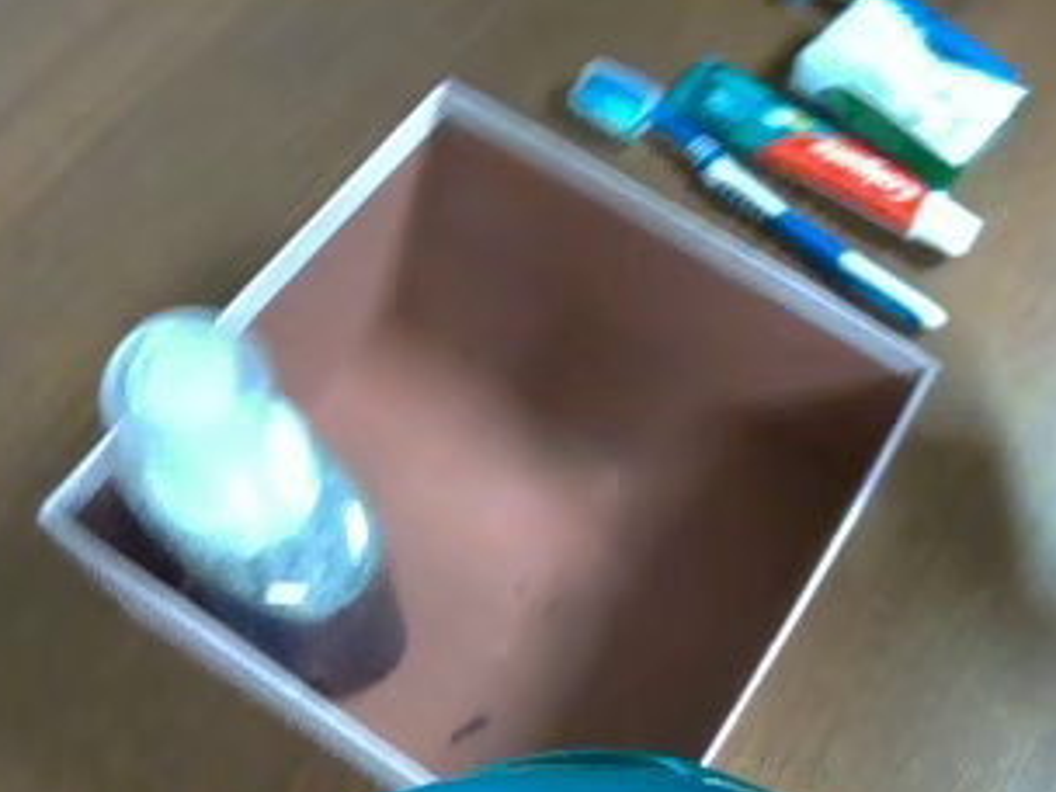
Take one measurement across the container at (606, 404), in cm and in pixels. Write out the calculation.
Actual size ≈ 21.9 cm
Opposite edges: (232, 303), (776, 645)
Size in the image = √((776 − 232)² + (645 − 303)²) = 643 px
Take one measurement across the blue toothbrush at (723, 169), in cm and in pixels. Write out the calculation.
Actual size ≈ 18.8 cm
Opposite edges: (582, 77), (946, 314)
Size in the image = √((946 − 582)² + (314 − 77)²) = 434 px
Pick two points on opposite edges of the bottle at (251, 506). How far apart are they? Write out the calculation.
Actual size ≈ 4.8 cm
Opposite edges: (177, 562), (325, 452)
Size in the image = √((325 − 177)² + (562 − 452)²) = 184 px
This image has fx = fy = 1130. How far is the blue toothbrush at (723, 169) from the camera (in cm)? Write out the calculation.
Depth = focal length × actual size ÷ size in the image = 1130 × 18.8 ÷ 434 = 48.9 cm
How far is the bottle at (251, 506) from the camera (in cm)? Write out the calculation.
Depth = focal length × actual size ÷ size in the image = 1130 × 4.8 ÷ 184 = 29.5 cm
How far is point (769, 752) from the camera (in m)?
0.394
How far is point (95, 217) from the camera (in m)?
0.459
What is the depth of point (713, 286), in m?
0.381
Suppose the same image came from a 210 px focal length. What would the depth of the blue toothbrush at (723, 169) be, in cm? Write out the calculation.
Depth = focal length × actual size ÷ size in the image = 210 × 18.8 ÷ 434 = 9.1 cm
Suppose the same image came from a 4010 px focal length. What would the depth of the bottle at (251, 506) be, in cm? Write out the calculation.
Depth = focal length × actual size ÷ size in the image = 4010 × 4.8 ÷ 184 = 104.6 cm
